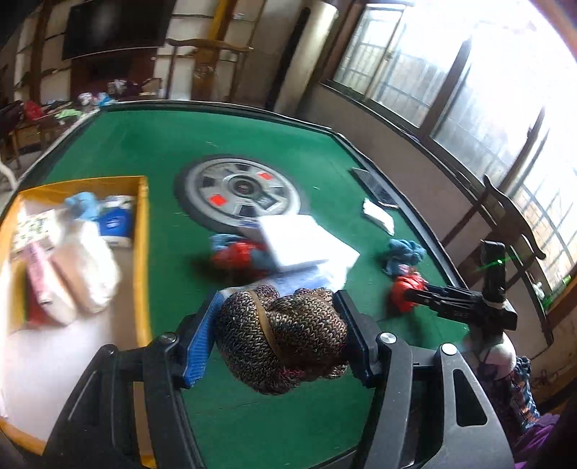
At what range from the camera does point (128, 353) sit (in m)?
0.064

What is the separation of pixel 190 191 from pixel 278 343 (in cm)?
29.1

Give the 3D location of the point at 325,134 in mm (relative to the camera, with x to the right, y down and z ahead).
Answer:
(173, -377, 738)

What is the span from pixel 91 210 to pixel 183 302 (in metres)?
0.163

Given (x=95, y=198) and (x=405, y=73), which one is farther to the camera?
(x=405, y=73)

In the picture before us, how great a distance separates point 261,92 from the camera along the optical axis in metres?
1.939

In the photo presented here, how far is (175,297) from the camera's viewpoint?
0.673ft

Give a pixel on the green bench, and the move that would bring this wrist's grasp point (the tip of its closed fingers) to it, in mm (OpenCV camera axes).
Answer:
(144,144), offset (-271, -225, 238)

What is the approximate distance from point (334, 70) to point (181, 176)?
2.160 m

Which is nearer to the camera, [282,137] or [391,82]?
[282,137]

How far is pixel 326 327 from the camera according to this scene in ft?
0.273

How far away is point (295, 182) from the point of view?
16.72 inches

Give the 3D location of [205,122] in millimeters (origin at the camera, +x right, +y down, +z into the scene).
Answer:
(-190, -304, 511)

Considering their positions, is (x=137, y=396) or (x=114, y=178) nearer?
(x=137, y=396)

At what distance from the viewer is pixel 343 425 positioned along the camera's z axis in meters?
0.159

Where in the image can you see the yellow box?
[142, 253]

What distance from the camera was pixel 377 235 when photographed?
394 mm

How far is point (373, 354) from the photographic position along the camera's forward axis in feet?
0.216

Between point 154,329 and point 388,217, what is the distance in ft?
1.572
